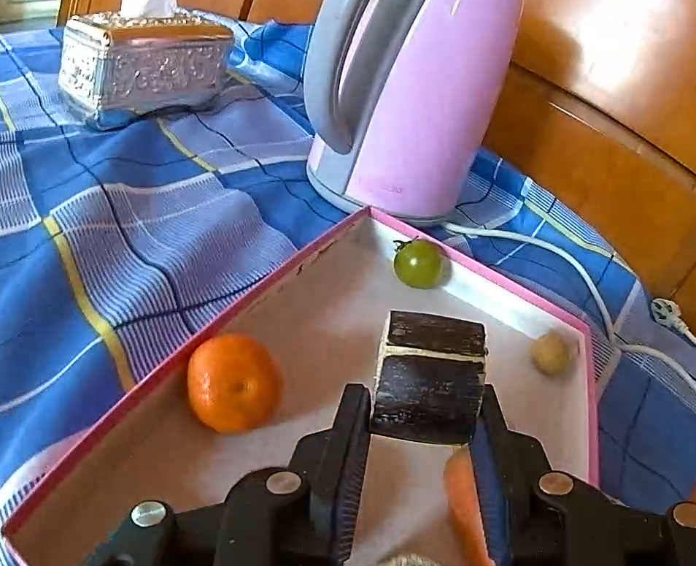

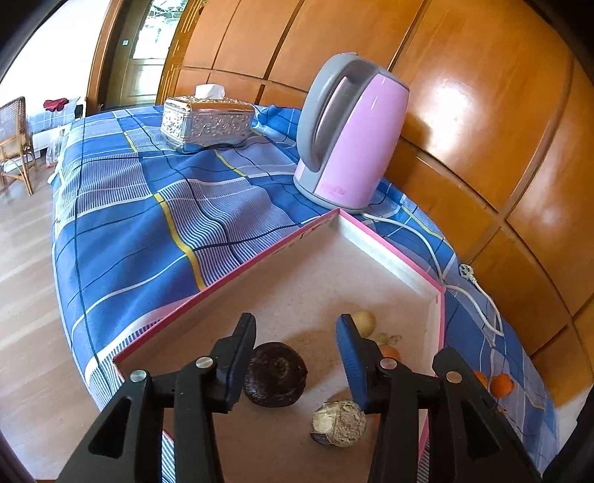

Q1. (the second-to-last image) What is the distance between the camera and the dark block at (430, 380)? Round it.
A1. approximately 10 centimetres

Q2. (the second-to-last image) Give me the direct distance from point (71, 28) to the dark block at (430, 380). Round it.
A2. approximately 48 centimetres

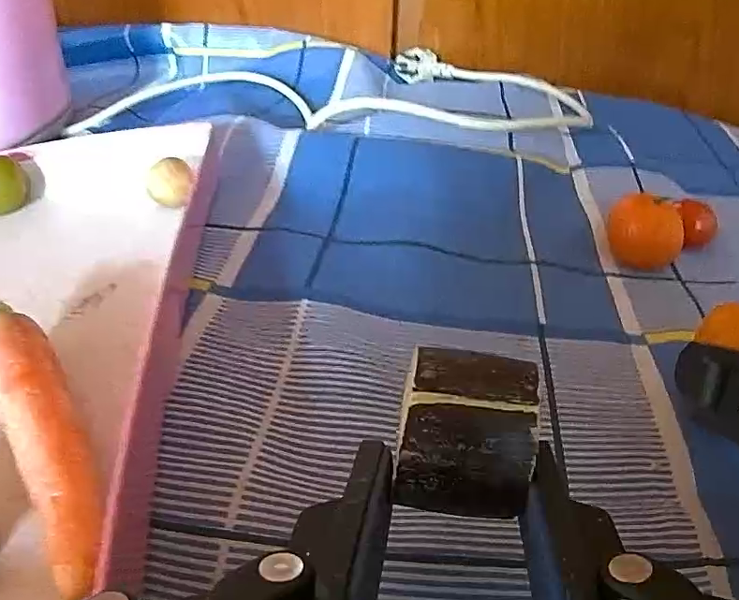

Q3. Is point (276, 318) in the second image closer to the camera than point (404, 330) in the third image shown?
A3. yes

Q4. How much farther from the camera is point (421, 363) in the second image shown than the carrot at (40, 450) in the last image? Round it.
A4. 6 centimetres

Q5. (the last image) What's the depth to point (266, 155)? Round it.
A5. approximately 31 centimetres

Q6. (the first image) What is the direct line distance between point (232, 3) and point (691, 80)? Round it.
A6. approximately 72 centimetres

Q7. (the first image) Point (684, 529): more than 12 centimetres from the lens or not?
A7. no

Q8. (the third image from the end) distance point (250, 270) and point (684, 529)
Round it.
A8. approximately 26 centimetres

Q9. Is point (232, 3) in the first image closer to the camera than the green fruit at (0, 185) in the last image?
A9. no

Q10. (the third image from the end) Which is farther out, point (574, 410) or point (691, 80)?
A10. point (691, 80)

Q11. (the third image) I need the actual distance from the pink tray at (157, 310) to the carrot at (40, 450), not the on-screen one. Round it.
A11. approximately 6 centimetres

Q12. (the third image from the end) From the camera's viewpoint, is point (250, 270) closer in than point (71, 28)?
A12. yes

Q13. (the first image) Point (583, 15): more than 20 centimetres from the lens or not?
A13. yes

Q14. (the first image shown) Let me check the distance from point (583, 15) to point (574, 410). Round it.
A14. approximately 43 centimetres

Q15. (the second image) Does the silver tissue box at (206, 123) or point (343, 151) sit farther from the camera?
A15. the silver tissue box at (206, 123)

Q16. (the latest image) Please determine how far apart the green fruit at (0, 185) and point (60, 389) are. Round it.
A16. approximately 18 centimetres

